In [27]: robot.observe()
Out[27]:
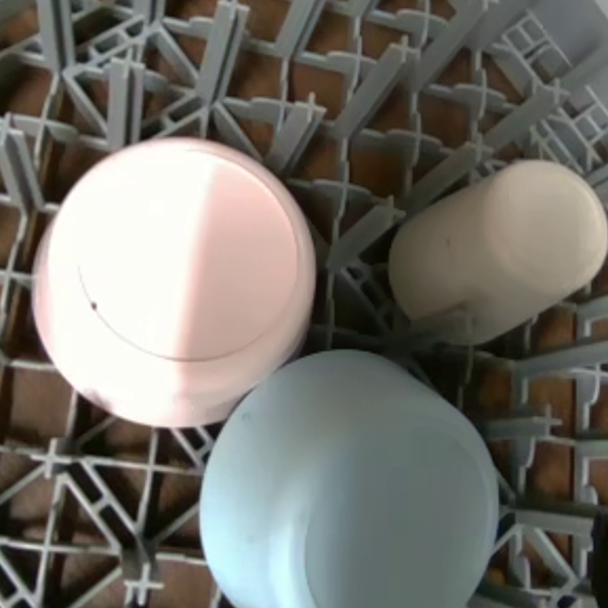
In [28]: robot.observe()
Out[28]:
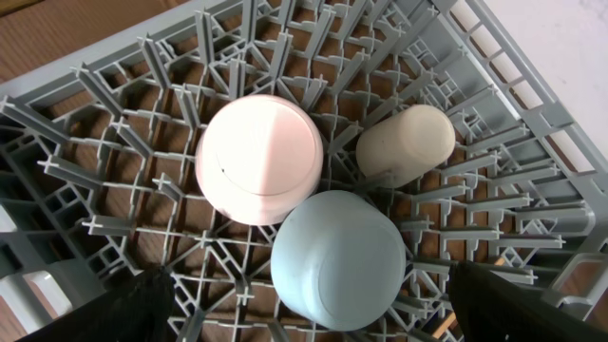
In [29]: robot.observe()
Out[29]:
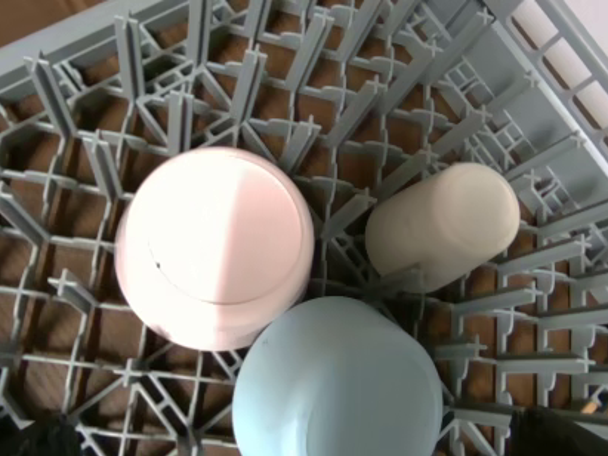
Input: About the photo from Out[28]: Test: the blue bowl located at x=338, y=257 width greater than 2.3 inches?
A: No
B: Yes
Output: B
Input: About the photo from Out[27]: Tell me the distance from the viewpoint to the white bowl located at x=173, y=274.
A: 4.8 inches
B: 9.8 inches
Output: B
